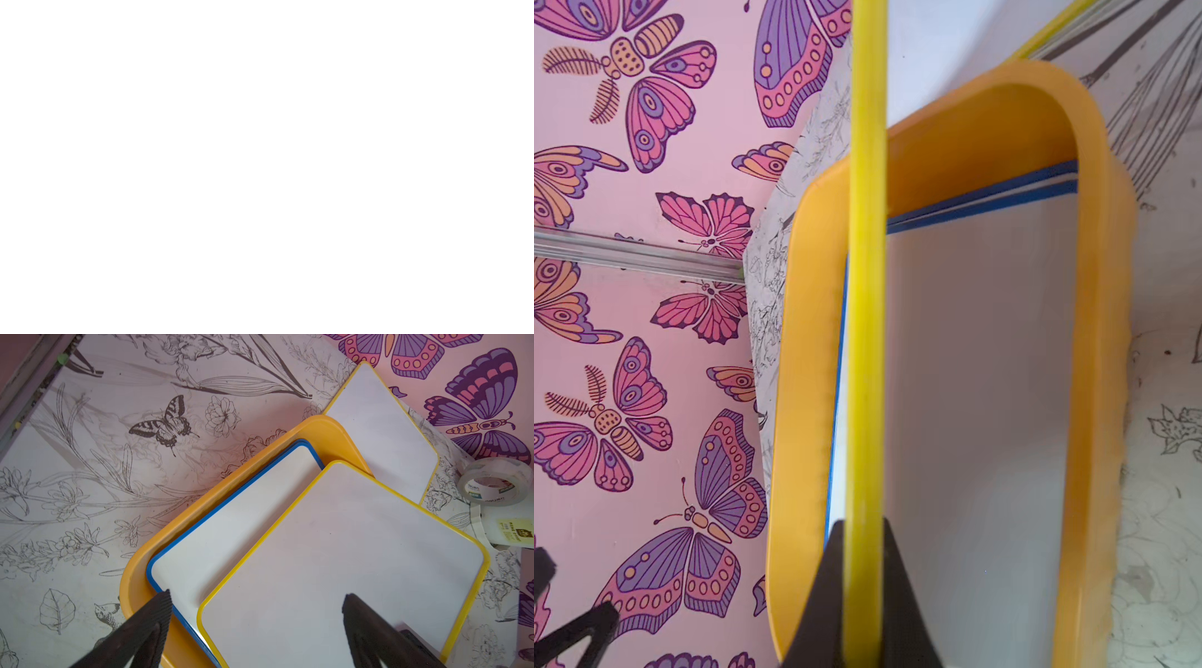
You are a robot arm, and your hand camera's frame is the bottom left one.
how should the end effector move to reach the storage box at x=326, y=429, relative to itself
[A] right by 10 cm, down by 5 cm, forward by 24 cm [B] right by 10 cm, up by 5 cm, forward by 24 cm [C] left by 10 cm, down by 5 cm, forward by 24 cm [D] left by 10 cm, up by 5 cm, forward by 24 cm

[B]

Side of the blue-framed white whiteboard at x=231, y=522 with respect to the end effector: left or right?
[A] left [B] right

[A]

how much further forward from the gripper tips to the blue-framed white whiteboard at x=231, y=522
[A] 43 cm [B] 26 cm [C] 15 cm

[C]

